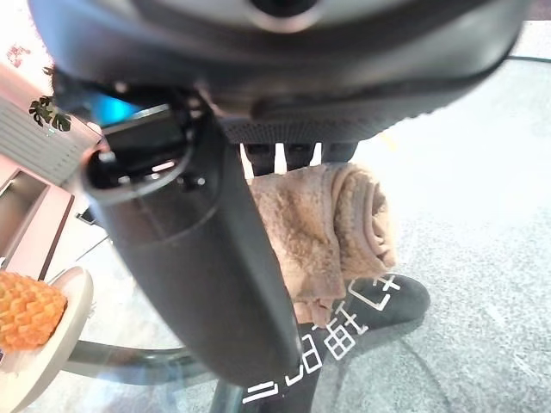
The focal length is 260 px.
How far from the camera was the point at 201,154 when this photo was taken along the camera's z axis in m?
0.062

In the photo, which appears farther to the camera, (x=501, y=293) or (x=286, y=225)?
(x=501, y=293)

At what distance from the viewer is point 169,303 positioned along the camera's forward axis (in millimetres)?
74

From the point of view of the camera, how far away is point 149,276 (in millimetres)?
69

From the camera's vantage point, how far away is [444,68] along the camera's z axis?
0.165ft

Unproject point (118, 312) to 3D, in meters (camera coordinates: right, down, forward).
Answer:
(-0.601, 0.371, 0.987)

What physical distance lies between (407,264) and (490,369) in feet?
0.629

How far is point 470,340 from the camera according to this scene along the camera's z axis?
0.394 metres

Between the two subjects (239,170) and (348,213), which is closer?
(239,170)

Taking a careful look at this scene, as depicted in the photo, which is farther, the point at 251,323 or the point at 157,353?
the point at 157,353

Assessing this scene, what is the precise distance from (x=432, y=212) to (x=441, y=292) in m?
0.162

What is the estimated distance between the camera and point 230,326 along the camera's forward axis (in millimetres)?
82

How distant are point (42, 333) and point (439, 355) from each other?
55.8cm

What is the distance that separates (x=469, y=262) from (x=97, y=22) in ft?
1.805

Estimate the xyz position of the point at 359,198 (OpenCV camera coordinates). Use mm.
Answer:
(42, -8, 133)

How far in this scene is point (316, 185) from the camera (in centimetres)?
13.1

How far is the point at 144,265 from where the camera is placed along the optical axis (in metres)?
0.067
